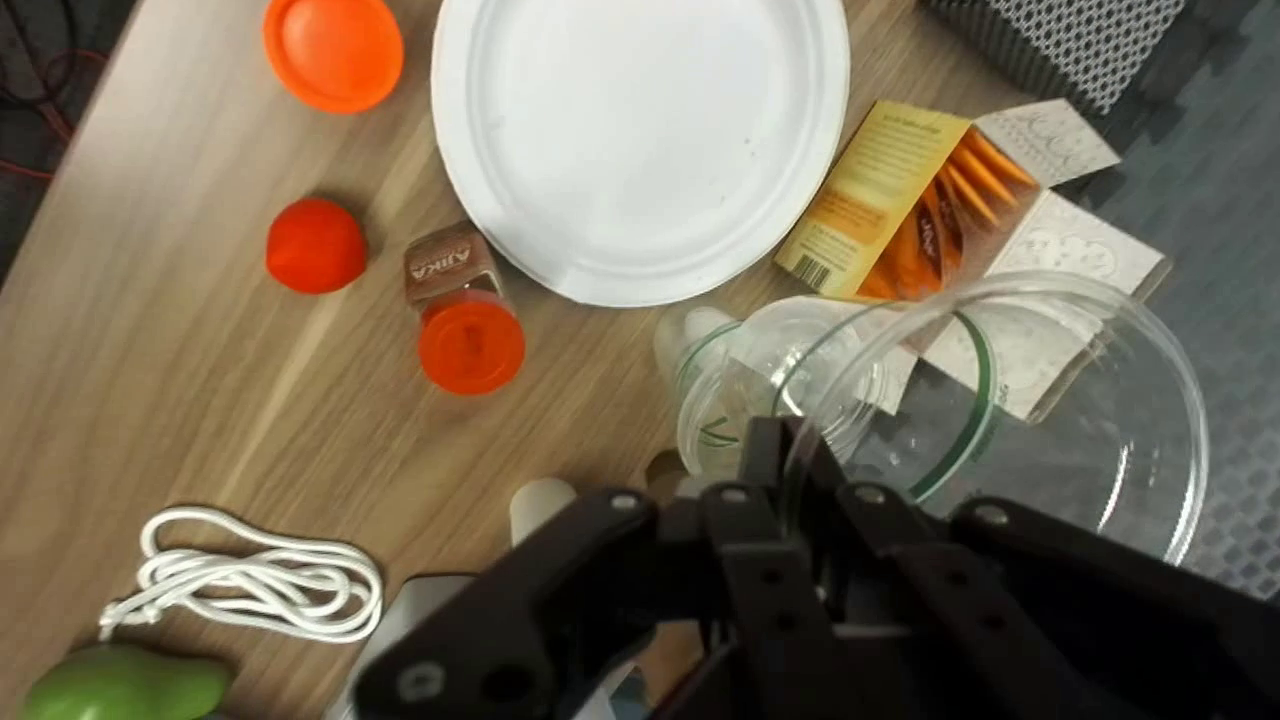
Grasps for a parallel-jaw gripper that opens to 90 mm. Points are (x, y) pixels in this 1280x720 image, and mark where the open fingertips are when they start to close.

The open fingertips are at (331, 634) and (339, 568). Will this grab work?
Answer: Yes

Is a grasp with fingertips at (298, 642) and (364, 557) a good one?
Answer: Yes

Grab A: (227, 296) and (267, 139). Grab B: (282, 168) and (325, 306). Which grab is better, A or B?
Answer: B

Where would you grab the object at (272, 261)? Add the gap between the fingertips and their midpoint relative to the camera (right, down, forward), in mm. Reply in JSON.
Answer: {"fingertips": [[300, 310], [329, 156]], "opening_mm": 80, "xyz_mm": [-160, -62, 357]}

